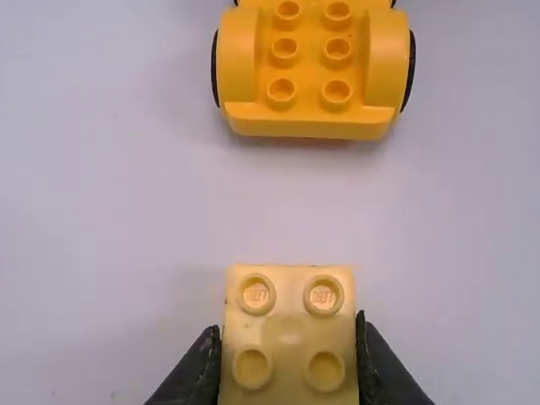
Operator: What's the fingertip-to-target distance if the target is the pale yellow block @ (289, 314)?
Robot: approximately 11 mm
